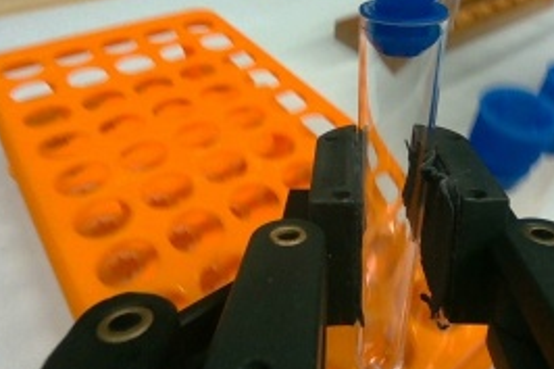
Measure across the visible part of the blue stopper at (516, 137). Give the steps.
True span: about 1.5 cm
Edge pixels: (480, 109), (539, 155)
Apparent span = sqrt((539 - 480)^2 + (155 - 109)^2) = 75 px
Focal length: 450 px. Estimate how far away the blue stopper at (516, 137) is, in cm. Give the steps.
Depth = focal length * true span / apparent span = 450 * 1.5 / 75 = 9.0 cm
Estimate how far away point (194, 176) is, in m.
0.170
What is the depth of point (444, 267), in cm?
7.7
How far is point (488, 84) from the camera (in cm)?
33.2
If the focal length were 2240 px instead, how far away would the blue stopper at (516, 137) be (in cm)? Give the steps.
Depth = focal length * true span / apparent span = 2240 * 1.5 / 75 = 44.8 cm
